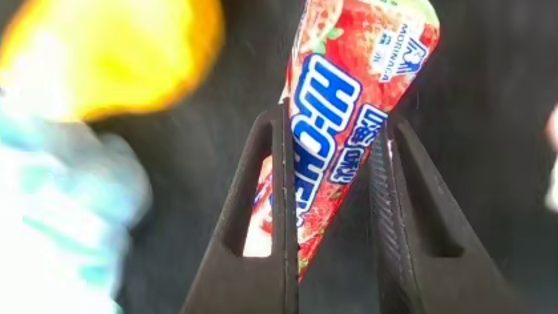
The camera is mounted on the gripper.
Looking through the camera, point <417, 80> is about 179 millimeters away.
Comparing point <366, 128> with point <360, 260>, the nearer to the camera is point <366, 128>.
From the lens, point <178, 301> is about 277 millimeters away.
The segment joining point <178, 301> and point <346, 276> has a length of 113 millimeters.
The camera is separated from point <346, 276> by 231 millimeters.
Between point <328, 12> and point <359, 257>, the one lying at greater depth is point <359, 257>.
Point <417, 80> lies at a distance from point <366, 128> of about 88 millimeters.
